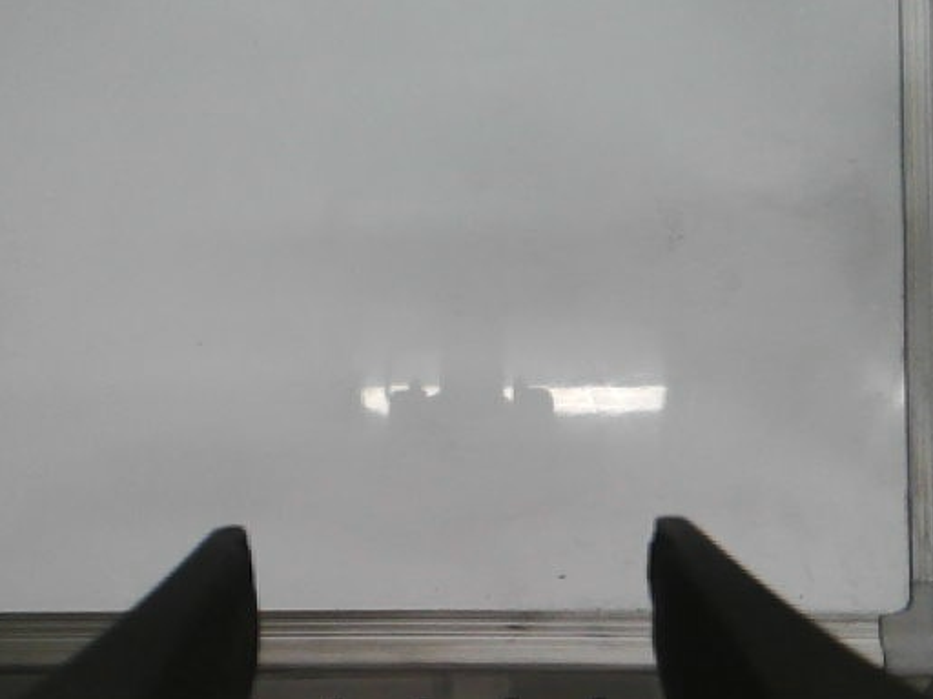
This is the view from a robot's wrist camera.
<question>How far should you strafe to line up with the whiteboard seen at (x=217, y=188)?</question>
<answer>About 8.0 cm left, I think.</answer>
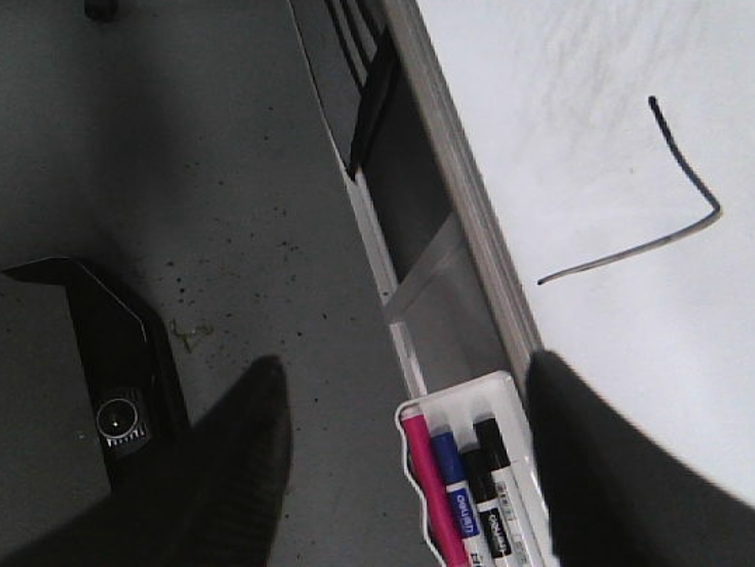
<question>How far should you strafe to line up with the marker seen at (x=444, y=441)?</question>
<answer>About 2.3 cm right, I think.</answer>
